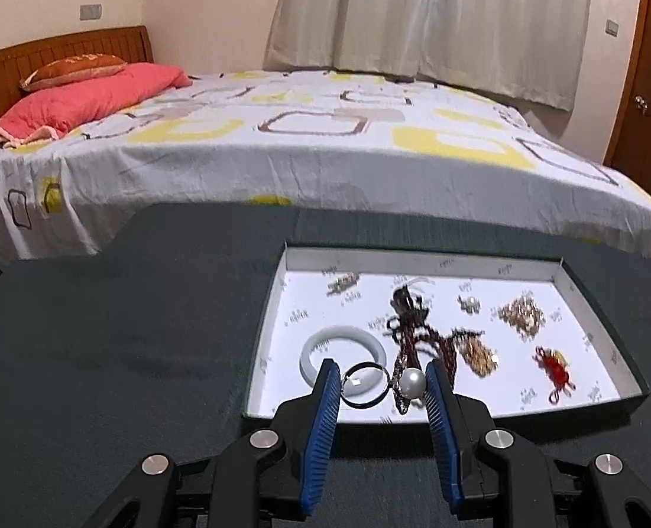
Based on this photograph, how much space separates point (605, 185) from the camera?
54.7cm

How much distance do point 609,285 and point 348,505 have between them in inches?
17.96

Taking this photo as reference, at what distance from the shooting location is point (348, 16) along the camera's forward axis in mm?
1522

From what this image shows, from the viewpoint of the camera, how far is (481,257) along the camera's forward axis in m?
0.38

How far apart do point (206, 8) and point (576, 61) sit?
2.09m

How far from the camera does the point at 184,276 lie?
38.8 centimetres

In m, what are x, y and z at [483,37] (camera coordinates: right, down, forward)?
(0.740, -1.166, 1.456)

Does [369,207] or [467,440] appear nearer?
[467,440]

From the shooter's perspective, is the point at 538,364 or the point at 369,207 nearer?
the point at 538,364

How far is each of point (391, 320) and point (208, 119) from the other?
2.313 feet

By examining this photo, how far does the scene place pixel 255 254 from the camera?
1.418ft

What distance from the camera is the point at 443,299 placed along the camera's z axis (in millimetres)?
359

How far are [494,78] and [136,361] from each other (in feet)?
6.33

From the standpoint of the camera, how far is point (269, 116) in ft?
2.62

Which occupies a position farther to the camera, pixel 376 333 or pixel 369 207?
pixel 369 207

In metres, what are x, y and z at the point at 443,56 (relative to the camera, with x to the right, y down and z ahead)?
(0.559, -1.070, 1.575)

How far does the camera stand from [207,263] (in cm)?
41.3

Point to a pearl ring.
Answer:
(384,384)
